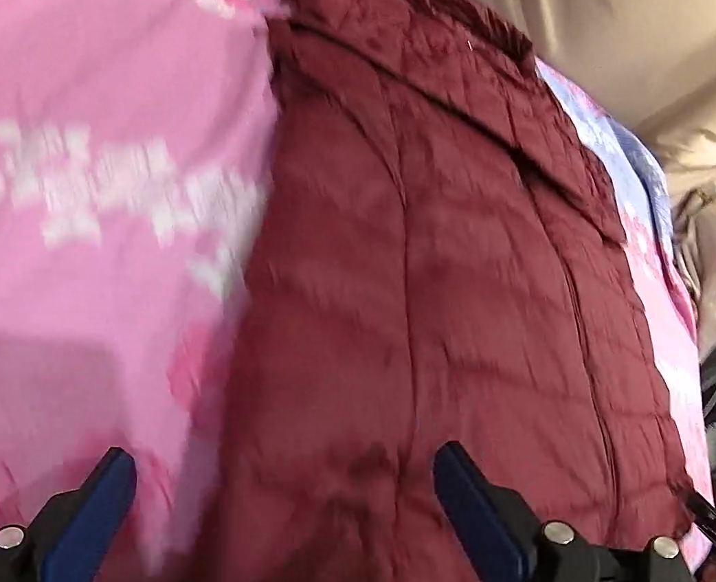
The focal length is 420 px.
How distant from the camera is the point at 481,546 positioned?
0.078 m

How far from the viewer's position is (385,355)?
154 millimetres

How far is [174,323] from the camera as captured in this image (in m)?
0.137

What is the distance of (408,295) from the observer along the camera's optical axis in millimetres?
176

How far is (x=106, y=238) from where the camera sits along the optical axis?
0.136 m

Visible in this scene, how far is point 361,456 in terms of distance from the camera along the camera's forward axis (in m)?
0.129

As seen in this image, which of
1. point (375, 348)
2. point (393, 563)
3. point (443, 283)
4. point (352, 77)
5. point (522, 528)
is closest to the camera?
point (522, 528)

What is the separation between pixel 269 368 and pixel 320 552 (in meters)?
0.060

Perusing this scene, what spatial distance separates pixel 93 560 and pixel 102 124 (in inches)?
6.88

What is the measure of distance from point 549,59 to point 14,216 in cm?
81.9

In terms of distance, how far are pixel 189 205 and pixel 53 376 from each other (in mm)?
89

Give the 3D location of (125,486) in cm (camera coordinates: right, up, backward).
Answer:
(-5.7, -4.8, -8.6)

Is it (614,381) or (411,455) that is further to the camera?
(614,381)

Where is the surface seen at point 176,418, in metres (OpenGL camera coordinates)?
(-0.057, -0.040, -0.121)

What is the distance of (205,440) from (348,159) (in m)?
0.140

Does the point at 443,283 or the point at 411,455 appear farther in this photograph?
the point at 443,283

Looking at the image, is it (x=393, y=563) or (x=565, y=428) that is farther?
(x=565, y=428)

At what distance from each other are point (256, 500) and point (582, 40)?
0.819m

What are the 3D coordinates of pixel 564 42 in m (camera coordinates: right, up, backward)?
(0.382, 0.442, -0.591)

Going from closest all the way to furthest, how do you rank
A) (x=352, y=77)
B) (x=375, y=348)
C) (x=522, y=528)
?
(x=522, y=528) < (x=375, y=348) < (x=352, y=77)

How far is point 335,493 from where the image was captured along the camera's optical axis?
119 mm

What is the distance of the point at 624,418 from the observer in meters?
0.268

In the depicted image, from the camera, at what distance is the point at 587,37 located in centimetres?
56.6
